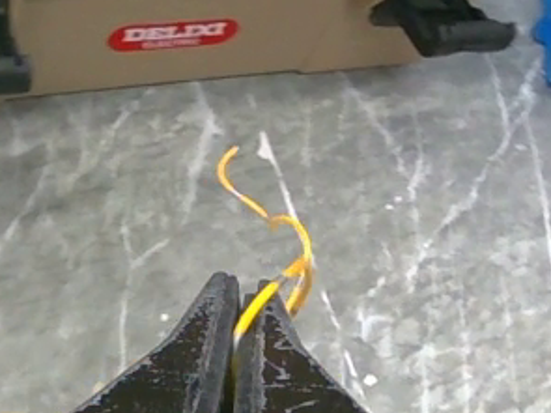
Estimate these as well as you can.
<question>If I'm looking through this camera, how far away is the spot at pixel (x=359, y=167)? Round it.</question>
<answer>Close to 55 cm.</answer>
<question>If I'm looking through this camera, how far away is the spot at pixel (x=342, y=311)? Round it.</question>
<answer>Close to 50 cm.</answer>
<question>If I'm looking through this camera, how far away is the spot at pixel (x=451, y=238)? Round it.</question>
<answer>Close to 55 cm.</answer>
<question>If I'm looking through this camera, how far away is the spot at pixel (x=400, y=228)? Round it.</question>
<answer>Close to 54 cm.</answer>
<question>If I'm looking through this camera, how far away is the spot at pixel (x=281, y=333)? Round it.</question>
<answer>Close to 11 cm.</answer>
